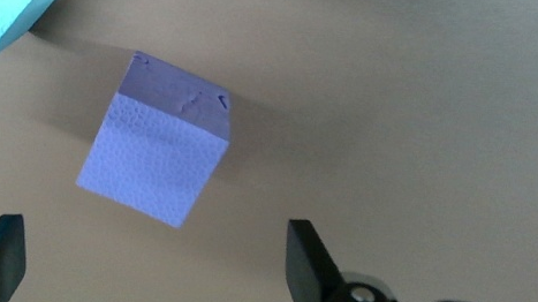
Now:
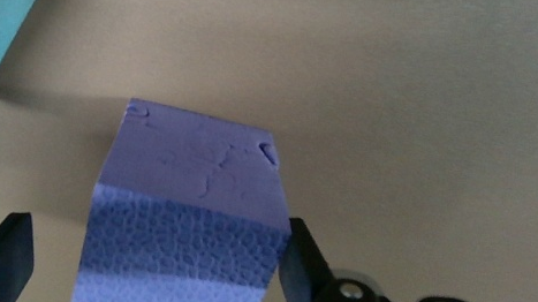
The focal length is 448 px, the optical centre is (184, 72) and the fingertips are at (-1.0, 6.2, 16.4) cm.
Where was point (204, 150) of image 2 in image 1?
[182, 90]
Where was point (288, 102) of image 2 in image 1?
[243, 70]
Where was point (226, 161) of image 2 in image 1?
[195, 100]
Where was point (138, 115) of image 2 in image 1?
[141, 62]
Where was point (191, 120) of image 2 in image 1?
[175, 72]
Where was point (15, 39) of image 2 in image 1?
out of view
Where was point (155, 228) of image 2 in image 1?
[146, 127]
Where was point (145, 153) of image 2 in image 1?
[145, 83]
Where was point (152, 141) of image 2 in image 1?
[149, 78]
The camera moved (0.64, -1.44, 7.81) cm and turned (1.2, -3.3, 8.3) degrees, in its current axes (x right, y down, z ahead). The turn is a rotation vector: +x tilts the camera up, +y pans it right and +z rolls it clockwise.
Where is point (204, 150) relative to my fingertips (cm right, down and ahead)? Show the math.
Same point in image 1: (182, 90)
Lens distortion: small
Without the rotation = (182, 90) rotated by (-1.2, 3.3, -8.3) degrees = (211, 98)
Disparity in y = 98 − 150 = -52 px
Pixels from centre = 98 − 72 = 26 px
Depth = (focal length × move down − pixels from centre × move ahead) ÷ disparity = (448 × (-1.44) − 26 × 7.81) ÷ (-52) = (-645.12 − 203.06) ÷ (-52) = -848.18 ÷ (-52) = 16.3 cm
Right of the camera = (x − centre x) × depth ÷ focal length = (204 − 184) × 16.3 ÷ 448 = 0.7 cm
Down from the camera = (y − centre y) × depth ÷ focal length = (150 − 72) × 16.3 ÷ 448 = 2.8 cm
From the fingertips = (right, down, depth) − fingertips = (0.7, 2.8, 16.3) − (-1.0, 6.2, 16.4) = (1.7, -3.4, -0.1) cm
Between the fingers? no
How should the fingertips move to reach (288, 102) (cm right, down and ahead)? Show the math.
Same point in image 1: (243, 70)
Lens distortion: small
Without the rotation = (243, 70) rotated by (-1.2, 3.3, -8.3) degrees = (269, 69)
Disparity in y = 69 − 102 = -33 px
Pixels from centre = 69 − 72 = -3 px
Depth = (focal length × move down − pixels from centre × move ahead) ÷ disparity = (448 × (-1.44) − (-3) × 7.81) ÷ (-33) = (-645.12 − (-23.43)) ÷ (-33) = -621.69 ÷ (-33) = 18.8 cm
Right of the camera = (x − centre x) × depth ÷ focal length = (288 − 184) × 18.8 ÷ 448 = 4.4 cm
Down from the camera = (y − centre y) × depth ÷ focal length = (102 − 72) × 18.8 ÷ 448 = 1.3 cm
From the fingertips = (right, down, depth) − fingertips = (4.4, 1.3, 18.8) − (-1.0, 6.2, 16.4) = (5.4, -4.9, 2.4) cm
Between the fingers? no
